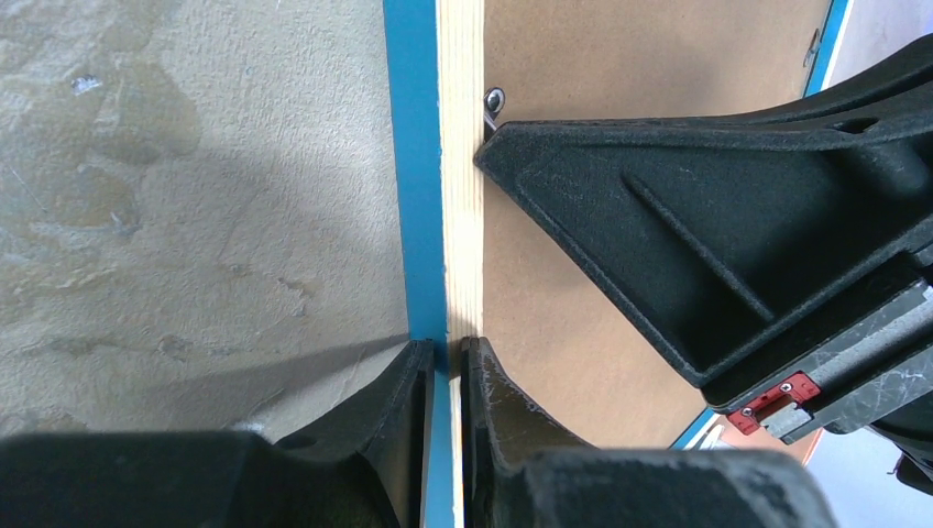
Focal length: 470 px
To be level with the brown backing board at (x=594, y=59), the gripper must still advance 0.077 m.
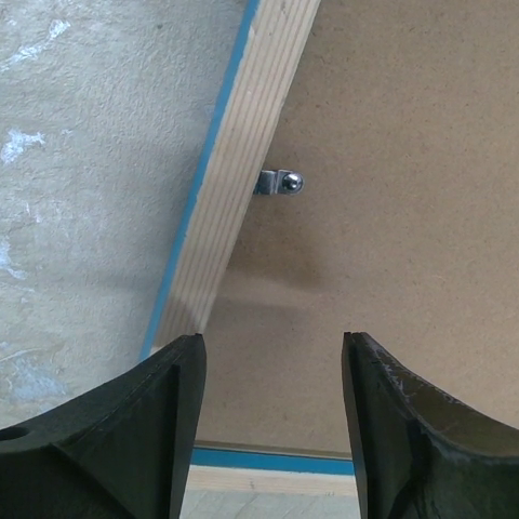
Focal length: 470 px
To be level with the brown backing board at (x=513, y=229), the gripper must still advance 0.051 m.
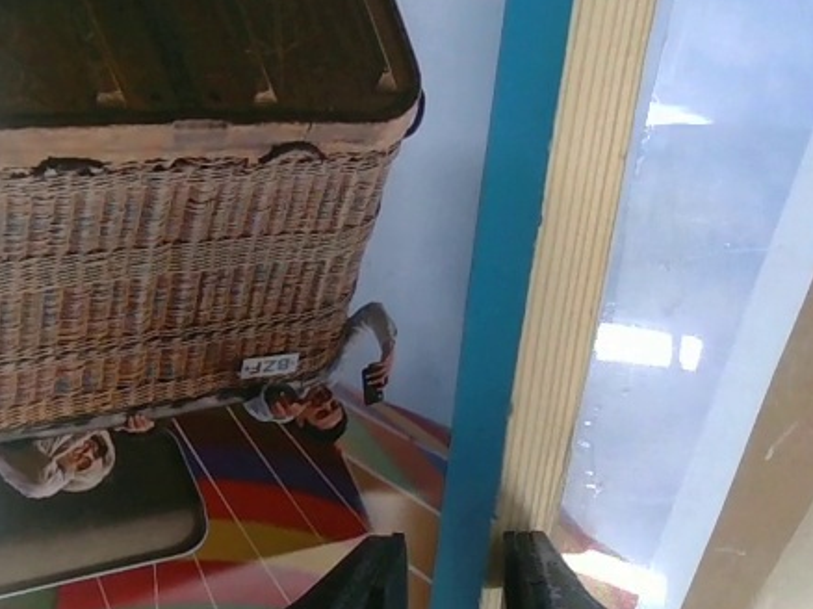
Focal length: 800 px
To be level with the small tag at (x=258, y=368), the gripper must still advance 0.014 m.
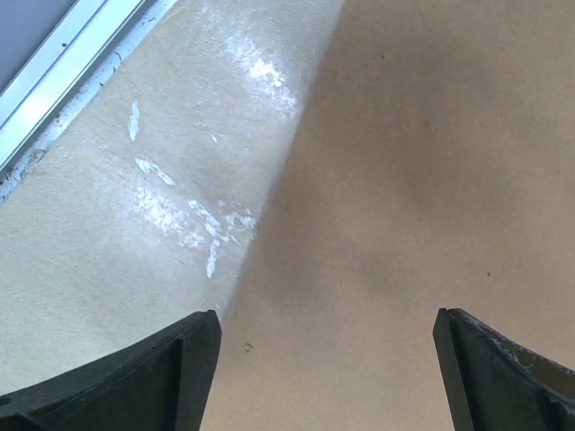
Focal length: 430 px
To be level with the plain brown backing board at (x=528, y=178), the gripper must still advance 0.064 m.
